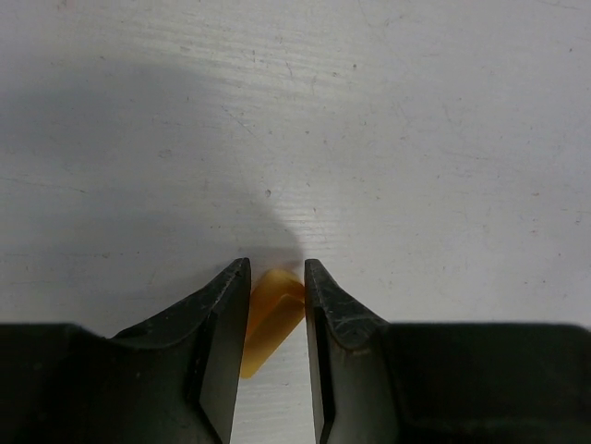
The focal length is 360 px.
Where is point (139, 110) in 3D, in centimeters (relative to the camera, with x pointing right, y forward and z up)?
(-5.0, 12.1, 3.9)

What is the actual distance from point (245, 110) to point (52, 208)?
7.5 centimetres

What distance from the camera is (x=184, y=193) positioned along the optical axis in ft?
0.441

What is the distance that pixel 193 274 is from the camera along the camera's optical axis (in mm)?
145

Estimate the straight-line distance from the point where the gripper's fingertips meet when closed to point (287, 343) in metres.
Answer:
0.043

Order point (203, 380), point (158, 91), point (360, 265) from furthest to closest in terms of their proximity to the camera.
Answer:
point (360, 265), point (158, 91), point (203, 380)

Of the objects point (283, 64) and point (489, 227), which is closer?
point (283, 64)

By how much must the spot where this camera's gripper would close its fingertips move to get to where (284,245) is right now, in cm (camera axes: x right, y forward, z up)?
(0.4, 0.3, 0.8)

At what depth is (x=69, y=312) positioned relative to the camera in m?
0.136

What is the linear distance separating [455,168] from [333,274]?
74 mm

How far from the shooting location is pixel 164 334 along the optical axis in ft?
0.238

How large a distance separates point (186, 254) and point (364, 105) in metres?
0.091

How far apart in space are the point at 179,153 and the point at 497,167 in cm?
14.6

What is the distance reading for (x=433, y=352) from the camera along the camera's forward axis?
1.30 inches

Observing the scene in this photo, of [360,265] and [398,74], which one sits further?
[360,265]

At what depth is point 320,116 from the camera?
140 millimetres

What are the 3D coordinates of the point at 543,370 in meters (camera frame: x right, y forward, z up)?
(0.023, 0.032, -0.013)

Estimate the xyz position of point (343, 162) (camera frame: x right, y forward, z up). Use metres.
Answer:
(0.023, 0.149, 0.026)

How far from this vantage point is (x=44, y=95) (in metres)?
0.112

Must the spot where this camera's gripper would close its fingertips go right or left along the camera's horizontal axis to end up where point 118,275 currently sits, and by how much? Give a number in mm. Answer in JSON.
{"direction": "left", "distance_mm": 59}

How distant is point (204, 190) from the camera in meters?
0.136

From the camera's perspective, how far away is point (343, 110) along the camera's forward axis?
0.142 meters

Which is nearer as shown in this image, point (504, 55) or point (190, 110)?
point (190, 110)

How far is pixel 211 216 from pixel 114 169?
38 mm

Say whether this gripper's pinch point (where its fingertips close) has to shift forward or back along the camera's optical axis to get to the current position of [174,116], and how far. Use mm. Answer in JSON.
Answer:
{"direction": "back", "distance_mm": 24}

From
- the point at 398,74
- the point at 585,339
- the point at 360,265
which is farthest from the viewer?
the point at 360,265
